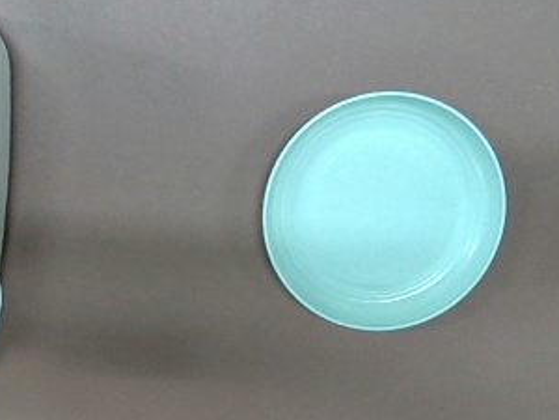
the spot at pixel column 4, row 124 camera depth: 54.6 centimetres
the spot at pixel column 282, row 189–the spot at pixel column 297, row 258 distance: 6.1 centimetres
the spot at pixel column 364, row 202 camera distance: 61.8 centimetres
